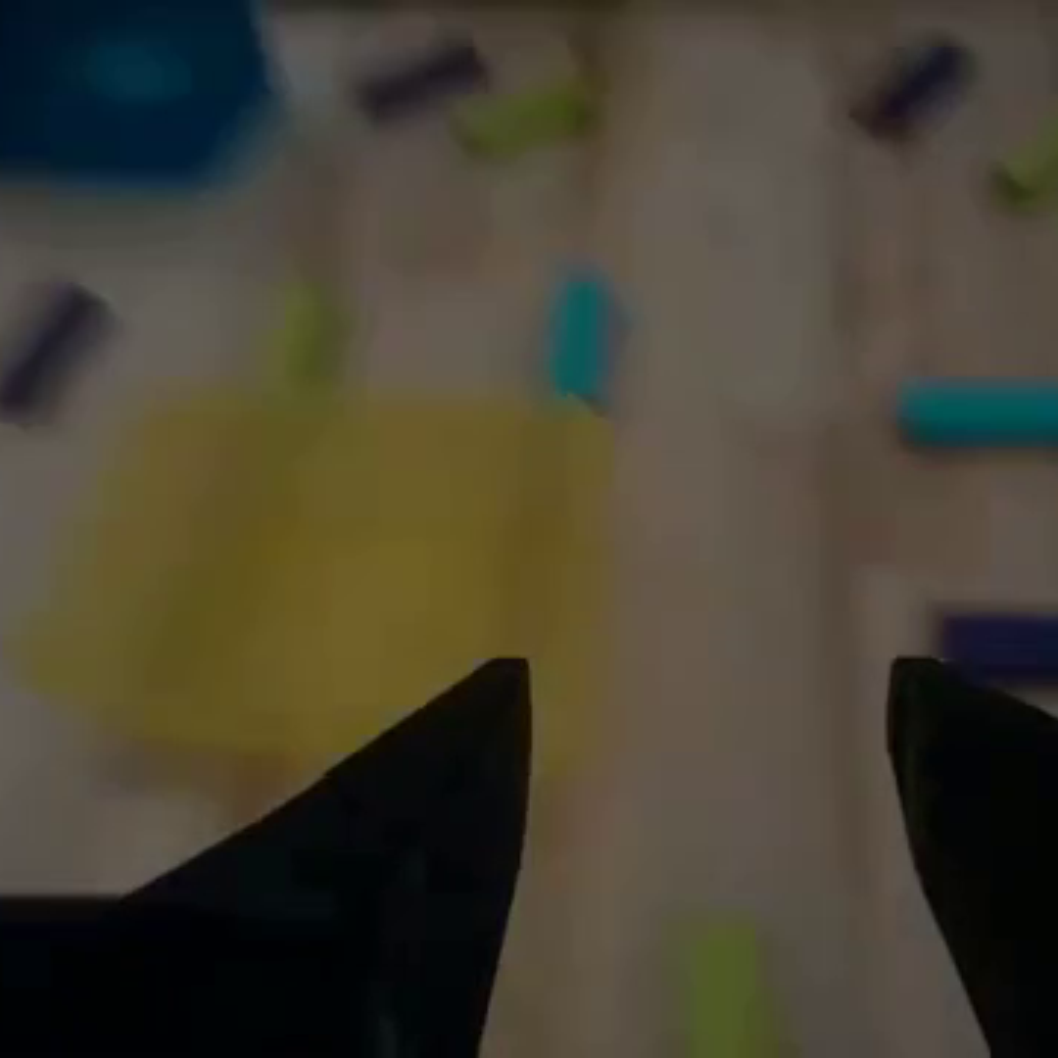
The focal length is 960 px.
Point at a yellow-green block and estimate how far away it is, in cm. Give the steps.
Pixel: (727, 988)
Opposite edges: (683, 988), (768, 988)
Apparent size = 768 - 683 = 85 px
Actual size ≈ 2.6 cm
Depth = focal length * actual size / apparent size = 960 * 2.6 / 85 = 29.4 cm
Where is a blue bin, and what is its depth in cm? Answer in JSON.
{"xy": [80, 89], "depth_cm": 49.0}
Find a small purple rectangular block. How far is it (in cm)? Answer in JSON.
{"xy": [1009, 648], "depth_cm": 33.7}
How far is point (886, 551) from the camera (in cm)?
37.6
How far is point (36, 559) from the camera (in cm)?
40.1
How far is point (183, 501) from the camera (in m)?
0.380
